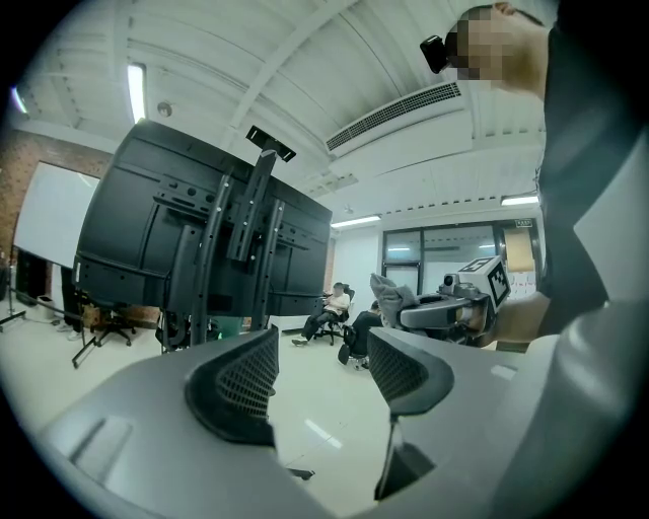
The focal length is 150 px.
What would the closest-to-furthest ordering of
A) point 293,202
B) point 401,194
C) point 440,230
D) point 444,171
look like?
point 293,202
point 444,171
point 401,194
point 440,230

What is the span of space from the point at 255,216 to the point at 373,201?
3057 mm

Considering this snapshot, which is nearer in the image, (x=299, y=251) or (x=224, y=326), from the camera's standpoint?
(x=299, y=251)

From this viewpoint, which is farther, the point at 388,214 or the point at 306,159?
the point at 388,214

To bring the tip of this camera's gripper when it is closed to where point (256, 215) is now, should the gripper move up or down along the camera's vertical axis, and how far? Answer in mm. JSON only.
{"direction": "up", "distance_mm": 217}

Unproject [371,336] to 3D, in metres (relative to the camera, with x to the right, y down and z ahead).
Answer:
(0.029, 0.048, 0.084)

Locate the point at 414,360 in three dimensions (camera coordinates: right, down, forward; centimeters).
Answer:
(3.7, 4.3, 5.0)

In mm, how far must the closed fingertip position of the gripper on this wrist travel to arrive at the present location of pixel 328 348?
2915

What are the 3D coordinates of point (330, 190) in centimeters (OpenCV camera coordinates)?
(11.5, -124.0, 271.3)

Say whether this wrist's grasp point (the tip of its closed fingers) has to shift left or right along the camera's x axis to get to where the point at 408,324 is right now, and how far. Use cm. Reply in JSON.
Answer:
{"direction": "right", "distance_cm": 10.1}

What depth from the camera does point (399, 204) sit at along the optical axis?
10.045ft

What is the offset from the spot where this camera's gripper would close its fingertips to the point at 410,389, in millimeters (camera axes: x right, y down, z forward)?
(31, 7, -59)

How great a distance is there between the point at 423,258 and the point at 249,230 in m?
3.773

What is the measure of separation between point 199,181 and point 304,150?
76.38 inches

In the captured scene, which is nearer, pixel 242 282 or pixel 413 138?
pixel 242 282

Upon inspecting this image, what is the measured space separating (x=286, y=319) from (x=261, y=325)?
8.675 feet

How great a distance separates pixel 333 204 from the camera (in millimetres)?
3347

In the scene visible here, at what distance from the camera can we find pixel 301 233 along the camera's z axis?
2.424 feet

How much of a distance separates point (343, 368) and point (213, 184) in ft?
8.052

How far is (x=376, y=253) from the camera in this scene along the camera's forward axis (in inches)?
150.70

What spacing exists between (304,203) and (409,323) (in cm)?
85.8

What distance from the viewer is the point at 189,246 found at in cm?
44.0

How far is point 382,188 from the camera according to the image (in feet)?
8.465

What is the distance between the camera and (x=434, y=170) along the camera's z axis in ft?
6.116

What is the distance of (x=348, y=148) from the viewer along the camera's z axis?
1.488 m

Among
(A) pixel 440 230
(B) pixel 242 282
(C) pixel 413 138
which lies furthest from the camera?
(A) pixel 440 230

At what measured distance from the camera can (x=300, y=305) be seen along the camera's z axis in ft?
2.588
